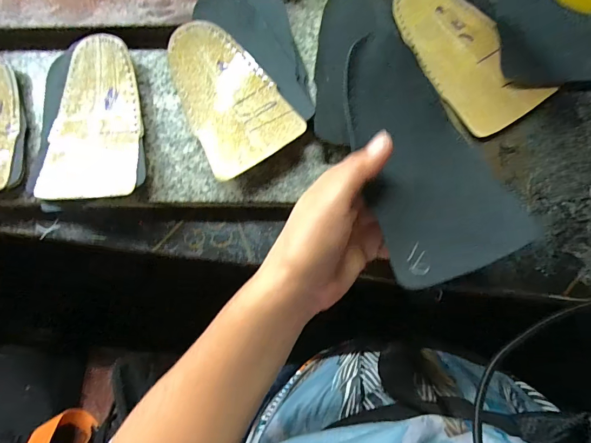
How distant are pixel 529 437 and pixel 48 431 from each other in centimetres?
54.3

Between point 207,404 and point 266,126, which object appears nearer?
point 207,404

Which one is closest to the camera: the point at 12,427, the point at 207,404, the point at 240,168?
the point at 207,404

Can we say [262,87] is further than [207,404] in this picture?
Yes

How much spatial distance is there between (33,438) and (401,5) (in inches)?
25.79

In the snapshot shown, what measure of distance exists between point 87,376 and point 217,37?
0.524 m

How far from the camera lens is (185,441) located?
238 millimetres

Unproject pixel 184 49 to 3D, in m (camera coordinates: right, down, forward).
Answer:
(-0.097, -0.150, 0.301)

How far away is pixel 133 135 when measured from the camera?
0.963ft

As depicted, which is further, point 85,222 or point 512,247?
point 85,222

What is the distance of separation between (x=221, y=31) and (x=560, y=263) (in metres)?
0.340

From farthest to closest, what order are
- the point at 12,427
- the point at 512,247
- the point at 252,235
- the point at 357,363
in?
the point at 12,427 > the point at 357,363 > the point at 252,235 > the point at 512,247

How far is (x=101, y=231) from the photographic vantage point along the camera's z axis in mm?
318

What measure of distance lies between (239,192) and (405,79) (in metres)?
0.154

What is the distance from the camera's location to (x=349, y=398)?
1.067 ft

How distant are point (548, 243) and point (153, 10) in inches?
15.55

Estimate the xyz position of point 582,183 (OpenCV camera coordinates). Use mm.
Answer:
(236, -31, 284)

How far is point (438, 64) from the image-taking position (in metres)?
0.321

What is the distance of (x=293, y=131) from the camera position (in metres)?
0.275

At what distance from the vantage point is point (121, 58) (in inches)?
12.11

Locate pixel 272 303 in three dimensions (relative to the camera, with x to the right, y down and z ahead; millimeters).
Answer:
(-14, 51, 213)

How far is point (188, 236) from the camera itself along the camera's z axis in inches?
12.21

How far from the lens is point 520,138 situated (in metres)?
0.298
